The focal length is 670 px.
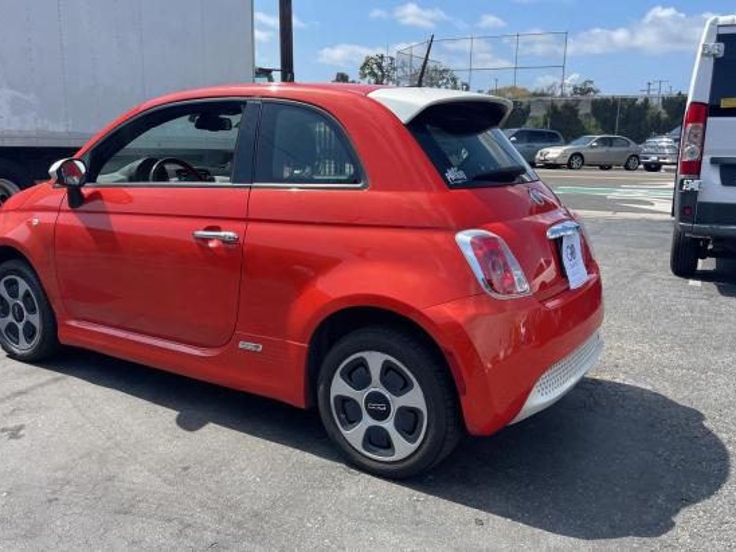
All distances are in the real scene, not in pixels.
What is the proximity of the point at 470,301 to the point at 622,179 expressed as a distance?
21.2m

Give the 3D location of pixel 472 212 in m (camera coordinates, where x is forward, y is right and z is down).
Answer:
(2.88, 0.44, -0.27)

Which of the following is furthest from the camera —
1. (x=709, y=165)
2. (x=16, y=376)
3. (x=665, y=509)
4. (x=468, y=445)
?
(x=709, y=165)

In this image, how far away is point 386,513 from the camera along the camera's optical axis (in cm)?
279

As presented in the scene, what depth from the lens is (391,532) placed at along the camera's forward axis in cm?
266

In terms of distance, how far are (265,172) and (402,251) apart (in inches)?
35.0

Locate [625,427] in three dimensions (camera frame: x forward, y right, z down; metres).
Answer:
(3.60, 1.36, 0.80)

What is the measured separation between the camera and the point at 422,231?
112 inches

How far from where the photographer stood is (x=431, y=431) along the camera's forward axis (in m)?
2.86

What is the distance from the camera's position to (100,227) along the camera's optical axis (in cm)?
379

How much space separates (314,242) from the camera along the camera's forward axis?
3.04 meters

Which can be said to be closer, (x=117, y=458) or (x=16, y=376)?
(x=117, y=458)

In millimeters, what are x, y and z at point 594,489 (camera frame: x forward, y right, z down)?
(2992, 994, 939)

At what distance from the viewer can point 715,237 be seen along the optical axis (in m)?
6.31

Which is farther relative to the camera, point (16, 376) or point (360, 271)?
point (16, 376)

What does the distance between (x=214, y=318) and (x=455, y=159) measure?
1439 mm

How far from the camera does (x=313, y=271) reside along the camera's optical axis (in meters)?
3.04

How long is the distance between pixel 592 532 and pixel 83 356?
3445 mm

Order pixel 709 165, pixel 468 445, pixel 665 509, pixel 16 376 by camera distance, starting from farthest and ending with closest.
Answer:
pixel 709 165 > pixel 16 376 > pixel 468 445 > pixel 665 509

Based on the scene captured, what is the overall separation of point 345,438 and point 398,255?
91 cm

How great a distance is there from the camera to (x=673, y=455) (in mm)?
3290

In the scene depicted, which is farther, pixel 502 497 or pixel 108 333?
pixel 108 333

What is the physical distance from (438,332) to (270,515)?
3.35 feet
